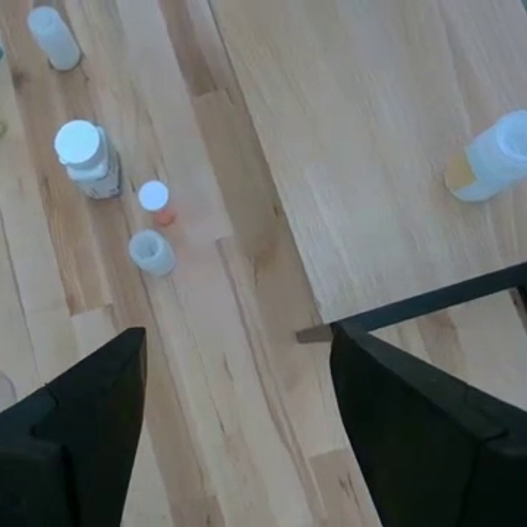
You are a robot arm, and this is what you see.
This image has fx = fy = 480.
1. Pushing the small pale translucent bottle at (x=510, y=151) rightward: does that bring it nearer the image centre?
no
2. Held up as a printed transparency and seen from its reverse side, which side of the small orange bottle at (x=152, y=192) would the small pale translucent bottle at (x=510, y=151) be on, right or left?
left
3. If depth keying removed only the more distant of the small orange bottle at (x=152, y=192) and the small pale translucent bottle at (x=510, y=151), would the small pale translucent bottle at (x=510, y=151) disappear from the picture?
no
